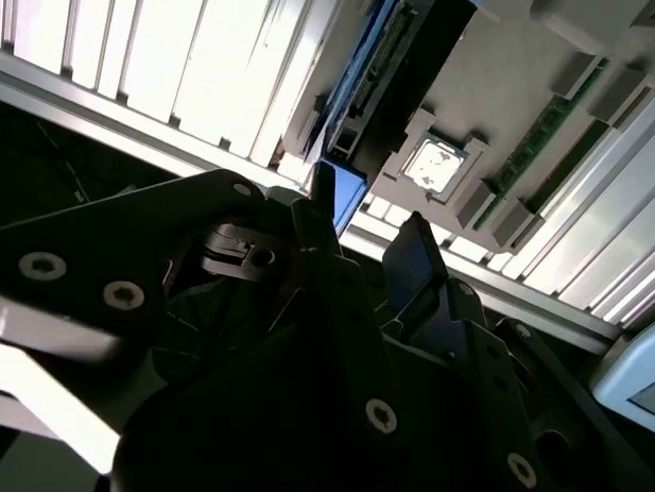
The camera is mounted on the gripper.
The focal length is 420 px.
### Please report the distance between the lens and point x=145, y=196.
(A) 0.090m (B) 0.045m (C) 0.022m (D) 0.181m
A

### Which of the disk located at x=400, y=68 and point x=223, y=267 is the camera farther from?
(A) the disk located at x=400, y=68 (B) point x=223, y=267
A

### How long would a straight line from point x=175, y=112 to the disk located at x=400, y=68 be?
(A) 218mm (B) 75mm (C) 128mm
A

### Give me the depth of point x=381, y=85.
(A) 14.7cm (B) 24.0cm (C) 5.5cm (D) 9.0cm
A

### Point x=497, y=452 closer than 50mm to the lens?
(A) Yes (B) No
B

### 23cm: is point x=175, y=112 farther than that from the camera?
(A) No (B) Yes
B

